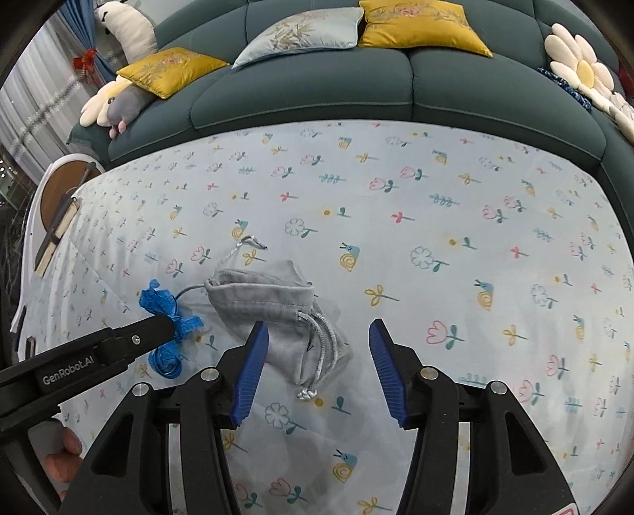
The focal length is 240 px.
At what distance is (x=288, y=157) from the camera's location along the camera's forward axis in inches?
9.21

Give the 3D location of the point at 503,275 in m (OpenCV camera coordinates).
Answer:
(0.127, 0.006, 0.135)

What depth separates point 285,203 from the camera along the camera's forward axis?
0.663 ft

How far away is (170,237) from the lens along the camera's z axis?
0.706 ft

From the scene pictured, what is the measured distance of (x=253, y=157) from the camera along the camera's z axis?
0.816ft

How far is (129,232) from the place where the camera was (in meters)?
0.24

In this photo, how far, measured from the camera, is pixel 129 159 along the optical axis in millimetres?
805

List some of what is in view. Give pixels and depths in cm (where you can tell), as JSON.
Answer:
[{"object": "dark green sofa", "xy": [396, 91], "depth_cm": 47.2}, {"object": "grey drawstring pouch", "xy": [270, 296], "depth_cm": 14.0}, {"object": "tape measure", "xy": [158, 302], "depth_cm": 15.8}, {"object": "book", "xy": [59, 214]}, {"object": "pale cushion", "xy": [300, 31]}]

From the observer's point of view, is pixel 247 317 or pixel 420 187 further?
pixel 420 187

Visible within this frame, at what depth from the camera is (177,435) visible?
12.5cm

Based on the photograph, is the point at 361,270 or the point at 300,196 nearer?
the point at 361,270

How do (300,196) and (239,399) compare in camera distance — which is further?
(300,196)

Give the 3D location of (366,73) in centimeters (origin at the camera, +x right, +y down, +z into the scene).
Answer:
(12.0, -48.6, 46.9)

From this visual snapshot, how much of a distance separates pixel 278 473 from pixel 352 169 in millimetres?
239

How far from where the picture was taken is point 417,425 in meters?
0.06

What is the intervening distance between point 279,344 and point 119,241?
26.8 centimetres

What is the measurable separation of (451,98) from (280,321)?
0.63 m

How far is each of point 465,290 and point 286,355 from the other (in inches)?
4.72
